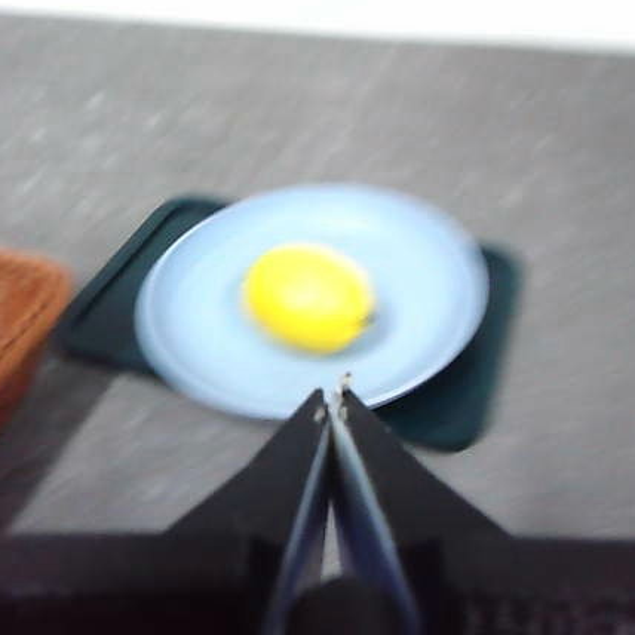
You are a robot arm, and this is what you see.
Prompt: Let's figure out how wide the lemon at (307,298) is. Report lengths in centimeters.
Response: 7.0 centimeters

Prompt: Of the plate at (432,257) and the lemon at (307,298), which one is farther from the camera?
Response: the plate

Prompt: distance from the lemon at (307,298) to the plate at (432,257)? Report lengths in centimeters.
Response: 10.8 centimeters

